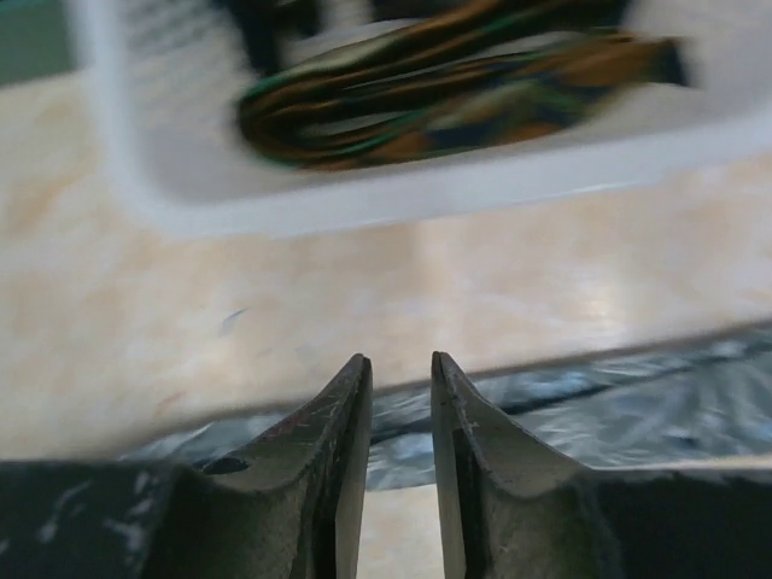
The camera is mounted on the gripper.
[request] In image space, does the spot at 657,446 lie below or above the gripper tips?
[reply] below
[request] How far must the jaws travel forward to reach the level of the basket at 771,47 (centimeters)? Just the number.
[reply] 9.3
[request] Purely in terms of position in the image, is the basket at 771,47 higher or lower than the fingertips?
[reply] higher
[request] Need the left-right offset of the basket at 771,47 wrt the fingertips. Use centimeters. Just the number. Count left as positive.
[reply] -12.3
